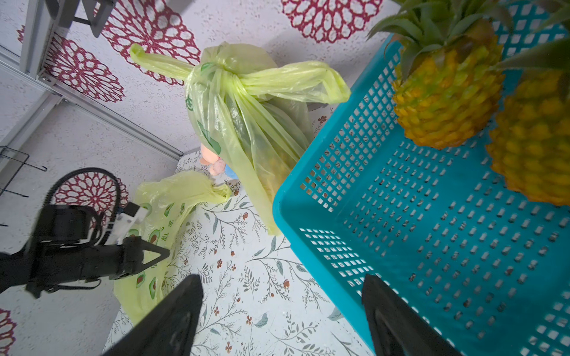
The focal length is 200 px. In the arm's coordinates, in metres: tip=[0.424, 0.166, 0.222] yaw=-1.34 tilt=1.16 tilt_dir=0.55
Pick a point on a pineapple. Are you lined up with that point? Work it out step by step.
Pineapple: at (448, 84)
Spot straight below the gripper: (354, 301)
Gap right in the image ≈ 0.122 m
Gap up in the image ≈ 0.160 m
Image right, in the arm's axes = (cos(yaw), sin(yaw)) = (cos(-1.34), sin(-1.34)) = (0.229, -0.973)
Image up, in the arm's axes = (-sin(yaw), cos(yaw)) = (0.973, 0.229)
Move = gap right × image right + gap up × image up = 0.122 × (0.229, -0.973) + 0.160 × (0.973, 0.229) = (0.184, -0.082) m
New position = tip + move = (0.424, 0.166) + (0.184, -0.082) = (0.608, 0.084) m
Distance to move = √(0.184² + (-0.082)²) = 0.201 m
Lined up (within 0.02 m)? 0.201 ≥ 0.02, so no
